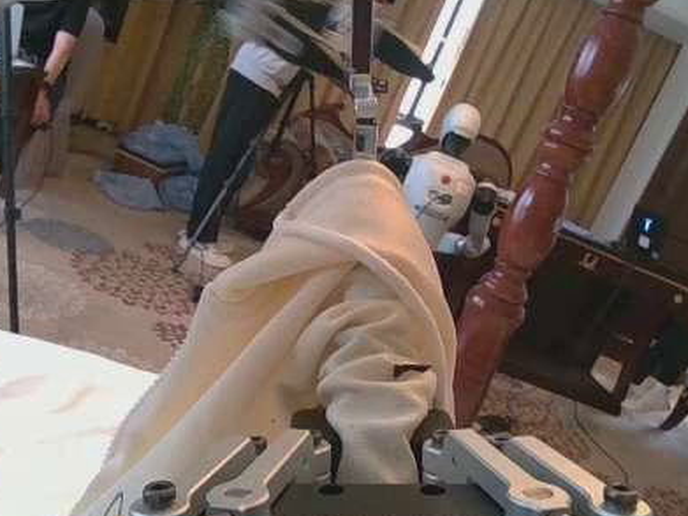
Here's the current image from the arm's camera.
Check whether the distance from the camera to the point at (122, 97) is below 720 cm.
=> yes
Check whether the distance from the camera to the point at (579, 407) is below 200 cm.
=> no
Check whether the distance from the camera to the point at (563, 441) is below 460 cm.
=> yes
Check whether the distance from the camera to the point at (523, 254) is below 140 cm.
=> yes
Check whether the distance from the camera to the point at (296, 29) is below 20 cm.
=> no
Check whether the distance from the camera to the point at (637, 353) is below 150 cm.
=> no
